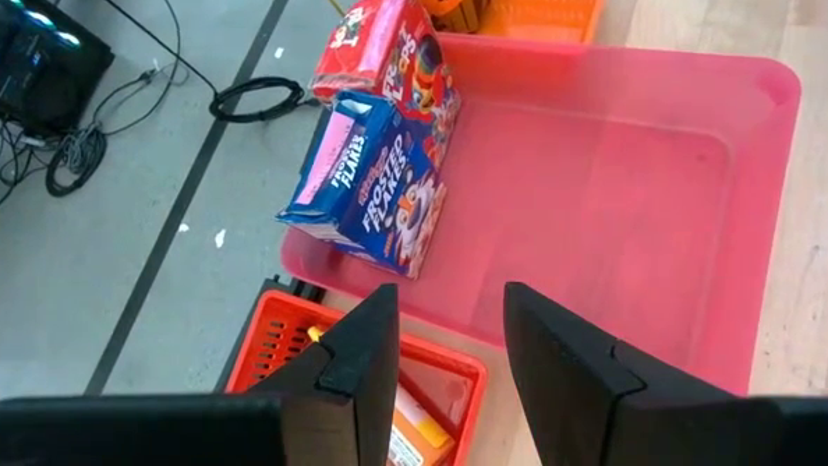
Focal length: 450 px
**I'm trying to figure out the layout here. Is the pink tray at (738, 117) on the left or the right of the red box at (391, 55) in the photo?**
right

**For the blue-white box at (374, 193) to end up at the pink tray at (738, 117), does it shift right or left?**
right

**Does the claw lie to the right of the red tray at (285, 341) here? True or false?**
true

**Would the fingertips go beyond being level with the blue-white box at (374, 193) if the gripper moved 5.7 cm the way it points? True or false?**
false

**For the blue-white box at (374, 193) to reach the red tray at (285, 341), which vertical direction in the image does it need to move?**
down

